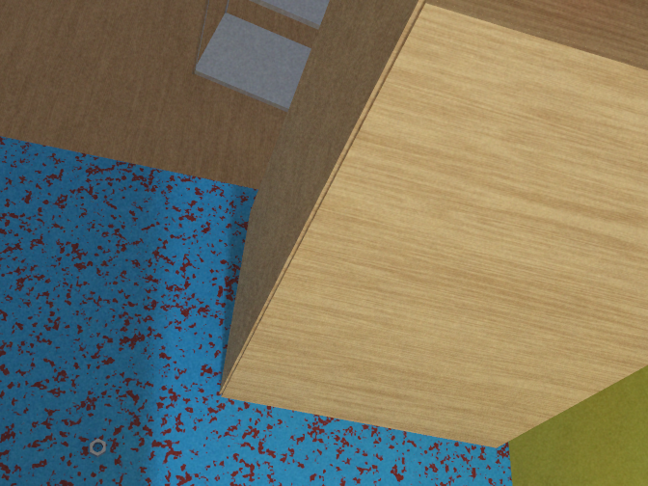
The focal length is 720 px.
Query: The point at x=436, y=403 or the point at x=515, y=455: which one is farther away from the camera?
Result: the point at x=515, y=455
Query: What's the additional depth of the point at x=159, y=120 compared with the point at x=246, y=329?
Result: 117.9 cm
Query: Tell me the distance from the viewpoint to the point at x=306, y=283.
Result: 60.0 cm
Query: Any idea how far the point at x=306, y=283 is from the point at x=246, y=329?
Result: 15.7 cm
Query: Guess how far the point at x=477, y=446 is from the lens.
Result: 90.7 cm
